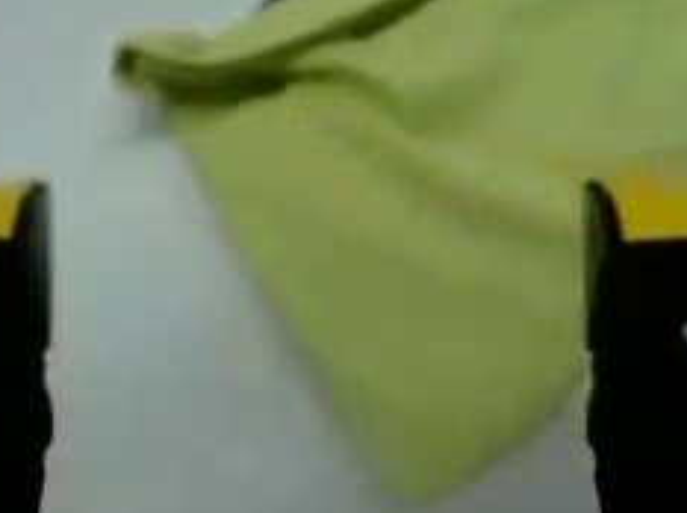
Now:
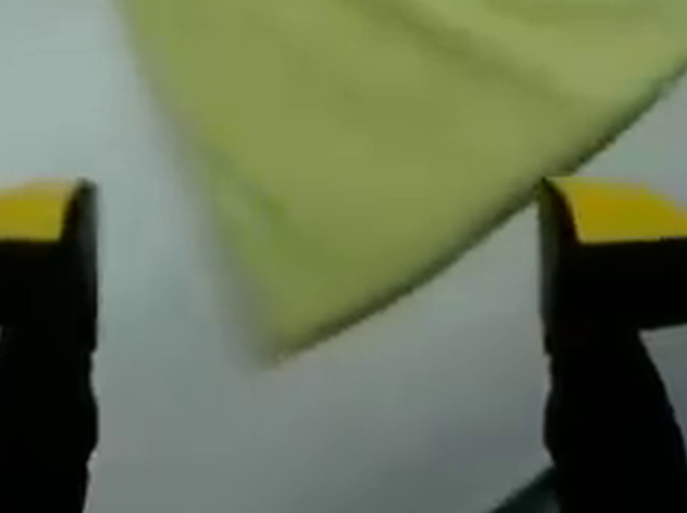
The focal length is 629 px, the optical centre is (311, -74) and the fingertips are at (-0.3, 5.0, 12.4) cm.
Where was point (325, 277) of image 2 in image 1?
[440, 451]
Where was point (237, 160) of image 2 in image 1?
[353, 368]
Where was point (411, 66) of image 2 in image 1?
[511, 258]
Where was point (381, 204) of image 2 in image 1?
[489, 384]
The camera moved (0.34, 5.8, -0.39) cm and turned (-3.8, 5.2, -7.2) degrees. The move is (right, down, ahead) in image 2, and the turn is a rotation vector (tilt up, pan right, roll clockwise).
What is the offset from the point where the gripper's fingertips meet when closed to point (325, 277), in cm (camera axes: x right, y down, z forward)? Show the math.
In image 1: (440, 451)
Lens distortion: too large to triangulate
Depth: about 15.5 cm
Right of the camera: about 0.4 cm
Down from the camera: about 9.8 cm
Offset = (right, down, depth) - fingertips = (0.4, 9.8, 15.5) - (-0.3, 5.0, 12.4) = (0.7, 4.8, 3.1) cm
Between the fingers? no
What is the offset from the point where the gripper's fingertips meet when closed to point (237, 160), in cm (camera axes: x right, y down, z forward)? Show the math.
In image 1: (353, 368)
Lens distortion: too large to triangulate
Depth: about 17.0 cm
Right of the camera: about -2.1 cm
Down from the camera: about 6.7 cm
Offset = (right, down, depth) - fingertips = (-2.1, 6.7, 17.0) - (-0.3, 5.0, 12.4) = (-1.8, 1.7, 4.6) cm
Between the fingers? no
